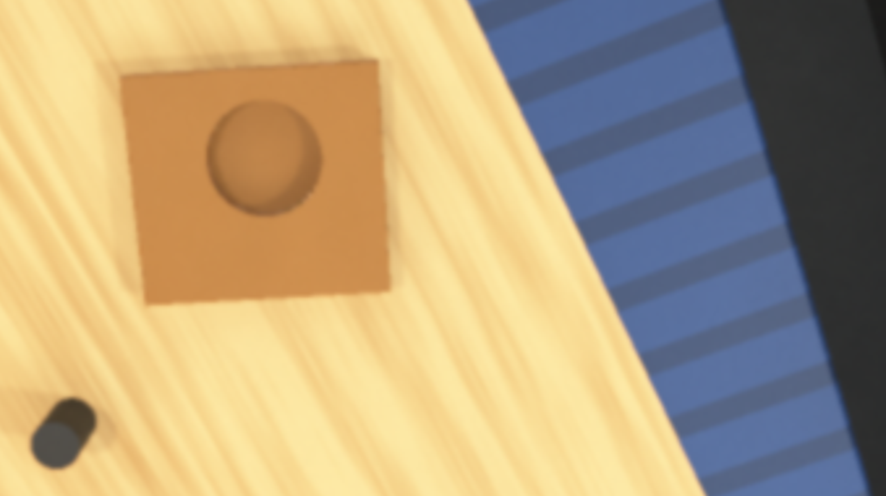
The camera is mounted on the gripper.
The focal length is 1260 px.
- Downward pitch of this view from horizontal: 78 degrees
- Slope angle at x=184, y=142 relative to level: 0 degrees
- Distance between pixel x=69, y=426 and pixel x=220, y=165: 11 cm
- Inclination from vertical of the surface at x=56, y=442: 89 degrees
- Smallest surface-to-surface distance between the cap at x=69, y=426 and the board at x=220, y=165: 5 cm
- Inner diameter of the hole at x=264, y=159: 4 cm
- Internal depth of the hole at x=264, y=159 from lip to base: 1 cm
